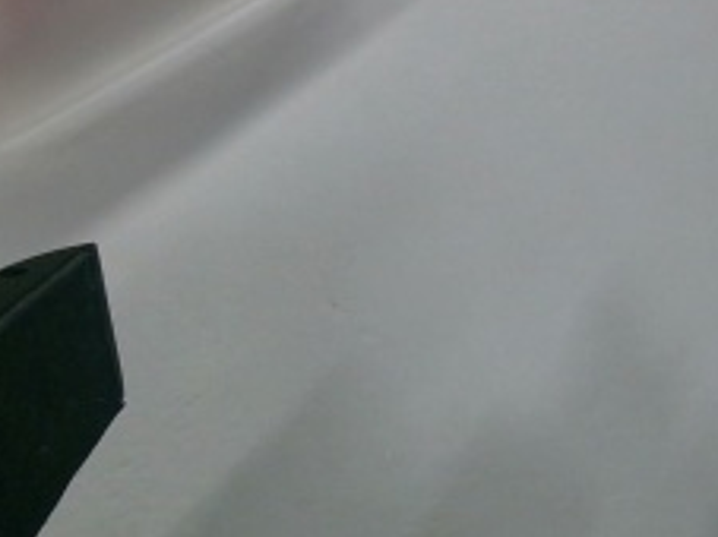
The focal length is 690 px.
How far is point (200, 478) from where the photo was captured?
129 millimetres

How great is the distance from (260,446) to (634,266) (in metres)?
0.09

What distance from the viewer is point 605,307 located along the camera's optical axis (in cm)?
14.0

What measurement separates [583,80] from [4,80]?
142 millimetres

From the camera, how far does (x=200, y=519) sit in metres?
0.12

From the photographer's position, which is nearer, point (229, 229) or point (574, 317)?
point (574, 317)

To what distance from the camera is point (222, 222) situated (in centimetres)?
16.1

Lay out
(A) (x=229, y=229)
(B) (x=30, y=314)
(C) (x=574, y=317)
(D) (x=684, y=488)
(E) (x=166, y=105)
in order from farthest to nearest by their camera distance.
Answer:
(E) (x=166, y=105) → (A) (x=229, y=229) → (C) (x=574, y=317) → (D) (x=684, y=488) → (B) (x=30, y=314)

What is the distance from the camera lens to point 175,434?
0.13 metres

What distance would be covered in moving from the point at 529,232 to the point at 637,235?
2.4cm

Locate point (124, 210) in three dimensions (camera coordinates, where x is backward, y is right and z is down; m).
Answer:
(-0.165, -0.055, -0.014)

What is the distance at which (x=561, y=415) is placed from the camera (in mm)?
129

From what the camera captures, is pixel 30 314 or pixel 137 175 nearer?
pixel 30 314

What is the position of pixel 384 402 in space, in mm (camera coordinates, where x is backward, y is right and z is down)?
(-133, 5, 26)

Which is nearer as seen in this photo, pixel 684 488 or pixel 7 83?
pixel 684 488

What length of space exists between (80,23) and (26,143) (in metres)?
0.03

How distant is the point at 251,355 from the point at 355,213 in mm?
41

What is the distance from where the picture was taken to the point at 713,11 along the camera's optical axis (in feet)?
0.61

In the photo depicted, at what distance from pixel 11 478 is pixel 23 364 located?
12mm

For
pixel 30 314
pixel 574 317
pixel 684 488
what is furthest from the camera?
pixel 574 317

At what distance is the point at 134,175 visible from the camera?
0.17 metres

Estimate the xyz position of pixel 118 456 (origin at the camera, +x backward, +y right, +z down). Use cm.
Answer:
(-13.3, -4.6, 3.6)

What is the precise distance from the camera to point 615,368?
0.436ft
